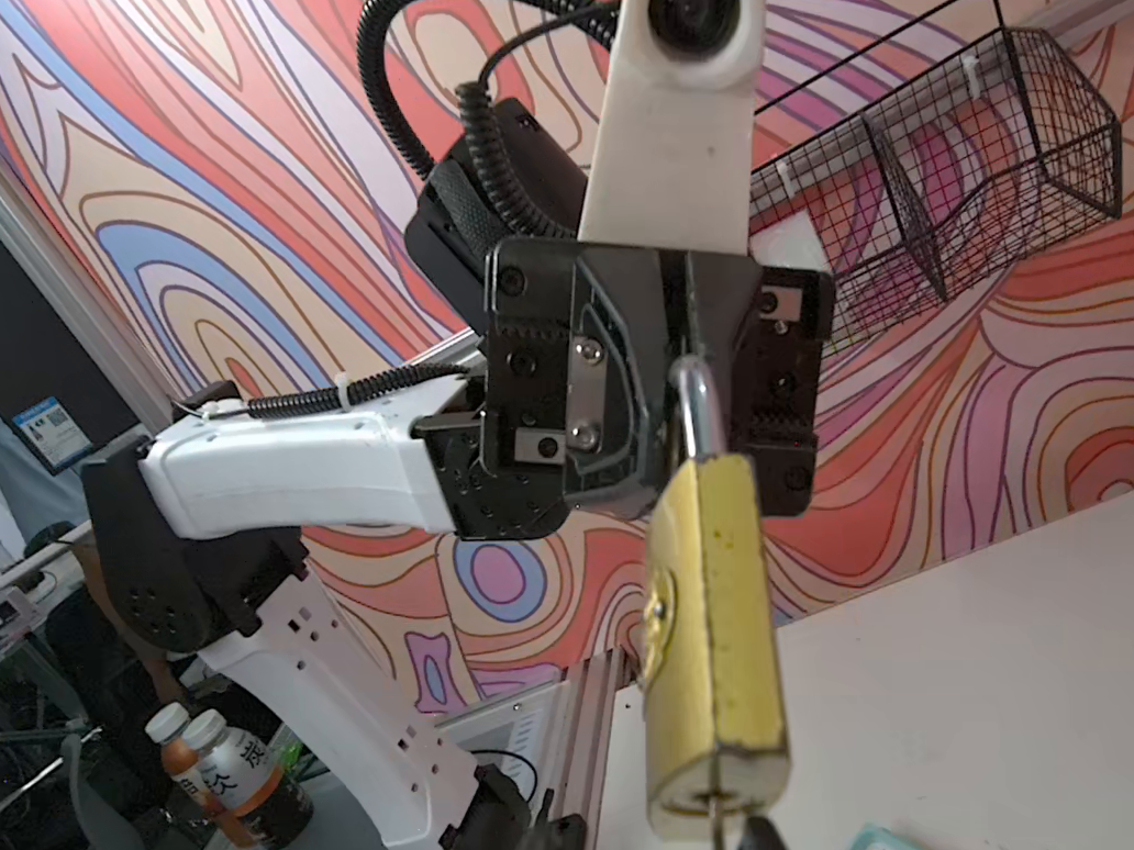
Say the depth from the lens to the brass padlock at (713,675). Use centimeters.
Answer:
8.8 centimeters
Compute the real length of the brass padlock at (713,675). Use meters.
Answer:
0.062 meters
